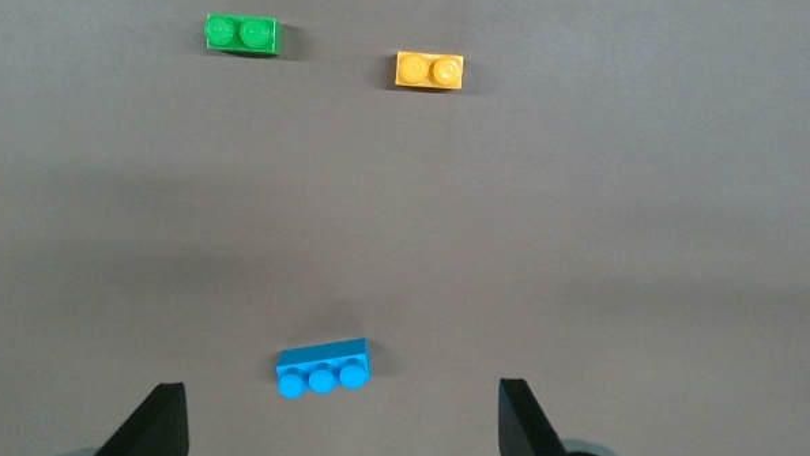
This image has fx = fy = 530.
Quick one: in the image, is the green brick at x=233, y=34 right of the yellow block at x=418, y=70 or left of it?
left
Which direction in the image, down or up, should the blue brick at x=317, y=368 be moved toward the green brick at x=233, y=34?
up
is the yellow block at x=418, y=70 down or up from the blue brick at x=317, y=368 in the frame
up
Is the claw currently positioned left of the blue brick at x=317, y=368?
No
If the gripper moves 100 mm straight forward, do its fingertips undershoot the position level with the blue brick at x=317, y=368?
Yes
